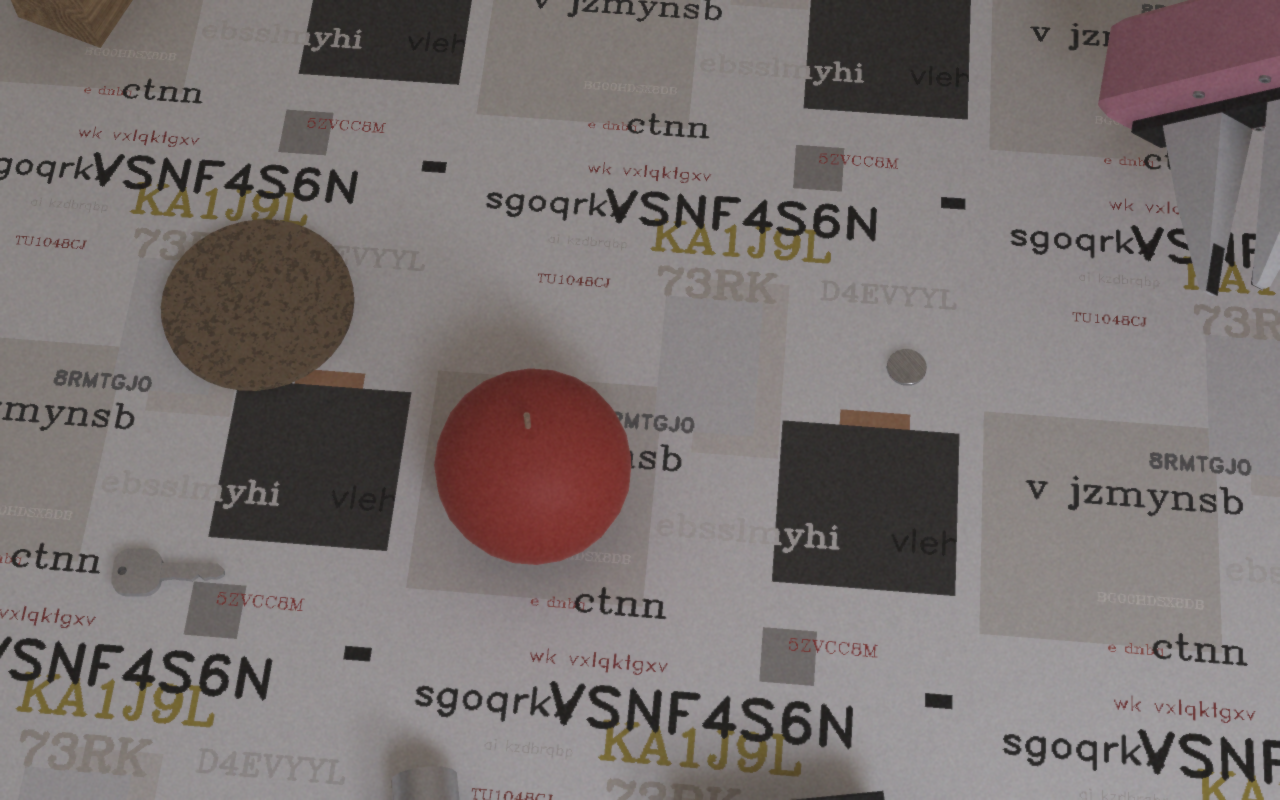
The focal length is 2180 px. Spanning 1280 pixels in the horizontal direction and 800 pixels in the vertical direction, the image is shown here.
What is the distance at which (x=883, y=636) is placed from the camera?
930mm

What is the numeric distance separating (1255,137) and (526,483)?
1.338 feet

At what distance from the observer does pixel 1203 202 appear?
2.952 ft

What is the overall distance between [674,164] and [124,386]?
27.7cm

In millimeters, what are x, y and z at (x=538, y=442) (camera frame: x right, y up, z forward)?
(-41, -17, 888)

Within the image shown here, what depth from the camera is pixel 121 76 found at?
1066 millimetres

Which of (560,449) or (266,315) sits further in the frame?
(266,315)

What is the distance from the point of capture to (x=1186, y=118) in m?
0.918

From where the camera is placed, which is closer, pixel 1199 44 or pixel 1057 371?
pixel 1199 44

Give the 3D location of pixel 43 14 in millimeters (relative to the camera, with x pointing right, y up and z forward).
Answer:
(-293, 189, 1069)

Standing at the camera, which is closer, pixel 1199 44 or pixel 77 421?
pixel 1199 44

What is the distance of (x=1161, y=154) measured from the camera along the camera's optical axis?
3.409 feet

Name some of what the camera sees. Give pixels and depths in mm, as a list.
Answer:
- coin (906, 367): 986 mm
- key (155, 572): 943 mm

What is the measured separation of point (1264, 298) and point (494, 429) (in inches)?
14.52

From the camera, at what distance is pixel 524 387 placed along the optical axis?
0.903m

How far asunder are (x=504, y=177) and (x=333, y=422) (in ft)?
0.489

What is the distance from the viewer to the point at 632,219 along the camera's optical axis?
1026 mm

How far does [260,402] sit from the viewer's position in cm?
98.4
